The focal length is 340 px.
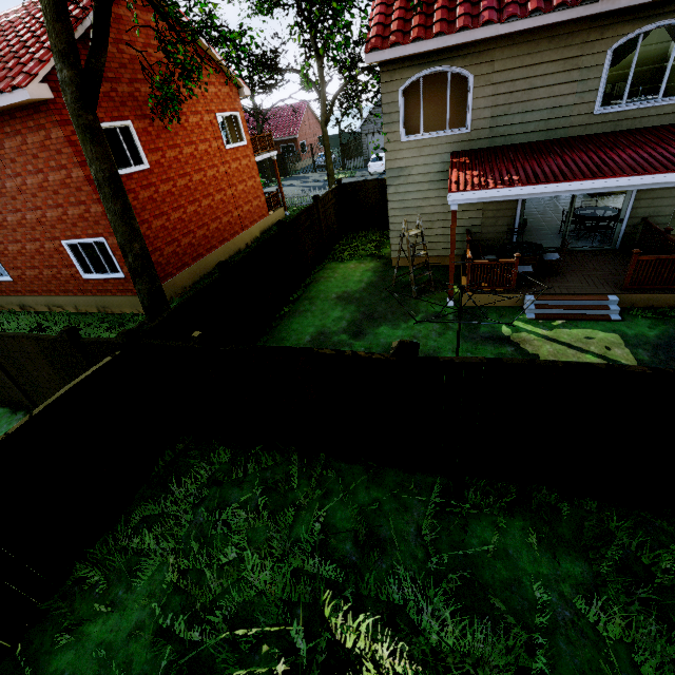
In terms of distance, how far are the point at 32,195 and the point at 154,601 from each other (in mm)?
12563

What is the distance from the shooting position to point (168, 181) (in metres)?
12.7

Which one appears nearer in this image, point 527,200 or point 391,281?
point 391,281

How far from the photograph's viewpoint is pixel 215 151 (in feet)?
49.5

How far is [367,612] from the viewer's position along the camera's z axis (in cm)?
410

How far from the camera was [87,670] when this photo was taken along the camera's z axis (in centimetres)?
406

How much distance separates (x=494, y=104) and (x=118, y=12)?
38.9 feet

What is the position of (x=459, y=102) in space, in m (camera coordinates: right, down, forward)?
(4.28, -8.25, 11.86)

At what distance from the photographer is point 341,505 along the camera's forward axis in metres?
5.29

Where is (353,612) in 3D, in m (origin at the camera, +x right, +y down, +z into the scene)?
(0.20, 3.41, 4.19)

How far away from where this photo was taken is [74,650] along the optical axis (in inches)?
167

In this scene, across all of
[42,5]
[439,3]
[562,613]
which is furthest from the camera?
[439,3]

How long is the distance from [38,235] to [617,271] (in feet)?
60.1

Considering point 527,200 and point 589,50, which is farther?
point 527,200

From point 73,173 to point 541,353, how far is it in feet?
44.4

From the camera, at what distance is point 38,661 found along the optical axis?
4199 millimetres

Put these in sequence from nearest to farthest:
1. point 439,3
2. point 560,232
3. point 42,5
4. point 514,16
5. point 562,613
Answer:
point 562,613
point 42,5
point 514,16
point 439,3
point 560,232

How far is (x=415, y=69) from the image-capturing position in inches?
368

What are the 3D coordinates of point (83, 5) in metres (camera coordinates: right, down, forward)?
(-6.42, -8.40, 8.55)

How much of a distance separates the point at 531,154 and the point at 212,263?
12512 millimetres

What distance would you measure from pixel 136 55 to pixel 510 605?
16.9 meters

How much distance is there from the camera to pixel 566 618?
386 centimetres

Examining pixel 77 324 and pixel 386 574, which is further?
pixel 77 324
